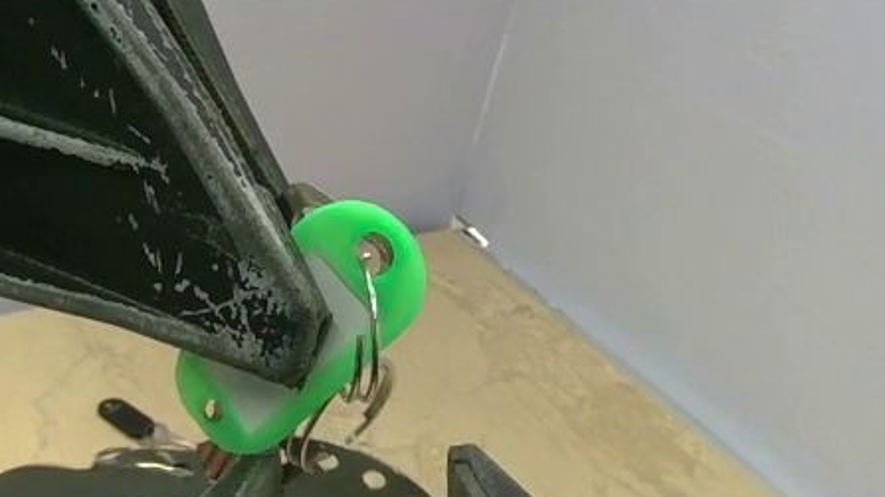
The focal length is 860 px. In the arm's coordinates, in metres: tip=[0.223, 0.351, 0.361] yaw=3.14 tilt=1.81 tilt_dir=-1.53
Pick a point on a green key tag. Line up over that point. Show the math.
Green key tag: at (246, 410)
Where the gripper would land: (365, 435)
Offset right in the picture ≈ -0.021 m
Offset up in the picture ≈ -0.008 m (as if seen from straight overhead; perspective puts the point's pixel above the landing spot)
Picture right, in the arm's axes = (cos(yaw), sin(yaw)) = (cos(3.14), sin(3.14)) = (-1.000, 0.002)
Picture up, in the arm's axes = (-sin(yaw), cos(yaw)) = (-0.002, -1.000)
Move = offset right × picture right + offset up × picture up = -0.021 × (-1.000, 0.002) + (-0.008) × (-0.002, -1.000) = (0.021, 0.008) m
New position = tip + move = (0.223, 0.351) + (0.021, 0.008) = (0.244, 0.359) m
Length of the move = √(0.021² + 0.008²) = 0.022 m
Already lined up (within 0.02 m)? 0.022 ≥ 0.02, so no
